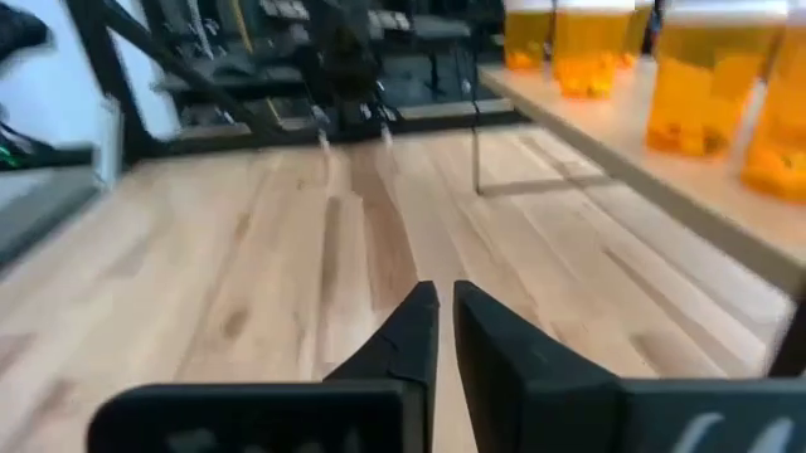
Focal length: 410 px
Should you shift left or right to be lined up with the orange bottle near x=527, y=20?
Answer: right
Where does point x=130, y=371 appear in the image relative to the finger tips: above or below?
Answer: below
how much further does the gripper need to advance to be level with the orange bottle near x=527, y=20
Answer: around 13.5 inches
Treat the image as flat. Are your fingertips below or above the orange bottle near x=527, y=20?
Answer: below
